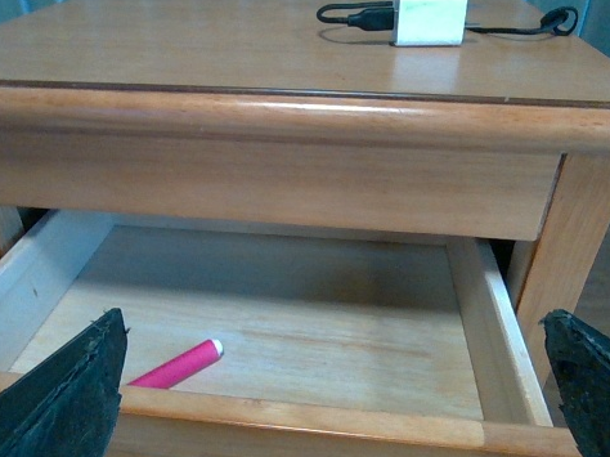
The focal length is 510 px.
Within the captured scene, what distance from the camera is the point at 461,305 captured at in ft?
1.40

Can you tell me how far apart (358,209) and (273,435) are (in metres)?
0.15

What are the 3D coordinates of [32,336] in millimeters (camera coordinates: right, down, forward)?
(-217, 86, 401)

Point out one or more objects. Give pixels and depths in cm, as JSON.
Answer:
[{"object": "short bright-pink marker", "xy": [178, 364], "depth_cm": 37.5}, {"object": "open honey-brown wooden drawer", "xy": [489, 318], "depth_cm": 34.8}]

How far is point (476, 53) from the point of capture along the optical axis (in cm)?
34.7

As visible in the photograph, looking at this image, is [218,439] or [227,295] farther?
[227,295]

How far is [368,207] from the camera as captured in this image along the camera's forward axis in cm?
31.7

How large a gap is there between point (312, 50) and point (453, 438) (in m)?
0.26

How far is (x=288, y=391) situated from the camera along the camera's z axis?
371mm

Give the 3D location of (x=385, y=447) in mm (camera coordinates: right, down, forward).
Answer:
(34, 92, 219)

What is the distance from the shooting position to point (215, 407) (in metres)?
0.23

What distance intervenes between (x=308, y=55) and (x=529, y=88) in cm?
14.1

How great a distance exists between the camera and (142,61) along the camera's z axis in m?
0.33

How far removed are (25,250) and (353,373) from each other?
26.3cm

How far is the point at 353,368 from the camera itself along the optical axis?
38.7 centimetres

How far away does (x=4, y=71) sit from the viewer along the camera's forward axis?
0.31 m

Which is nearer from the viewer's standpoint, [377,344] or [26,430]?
[26,430]

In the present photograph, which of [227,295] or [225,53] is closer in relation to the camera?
[225,53]
